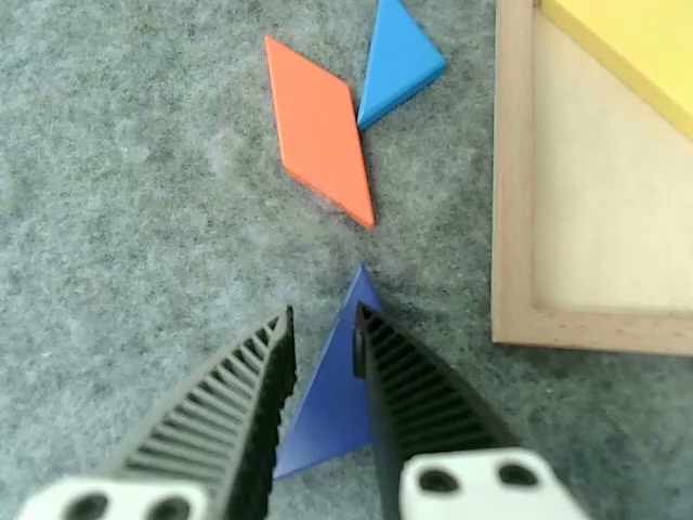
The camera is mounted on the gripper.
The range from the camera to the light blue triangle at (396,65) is 15.7 cm.
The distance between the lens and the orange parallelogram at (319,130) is 15.6 cm.
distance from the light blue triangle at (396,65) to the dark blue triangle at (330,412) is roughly 10.9 cm
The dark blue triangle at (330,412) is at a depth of 13.7 cm.
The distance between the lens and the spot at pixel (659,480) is 13.2 cm.
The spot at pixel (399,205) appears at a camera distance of 15.6 cm.
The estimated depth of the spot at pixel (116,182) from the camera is 16.8 cm.
